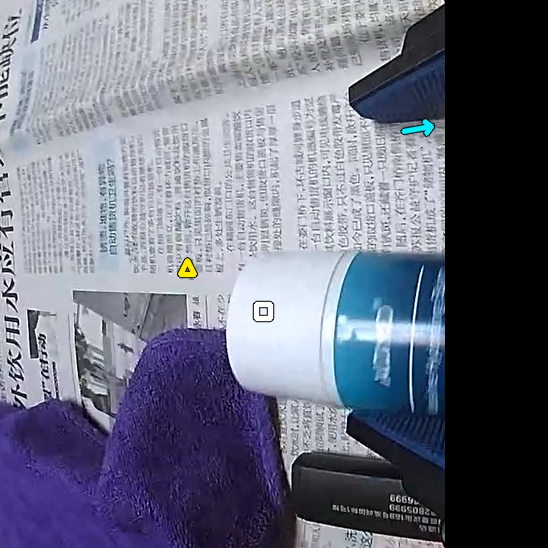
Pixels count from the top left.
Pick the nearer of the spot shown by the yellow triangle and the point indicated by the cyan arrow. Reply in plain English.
The nearer one is the point indicated by the cyan arrow.

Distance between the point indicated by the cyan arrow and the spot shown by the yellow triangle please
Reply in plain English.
Best guess: 8.6 cm.

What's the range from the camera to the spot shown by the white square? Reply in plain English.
Somewhere near 10.9 cm.

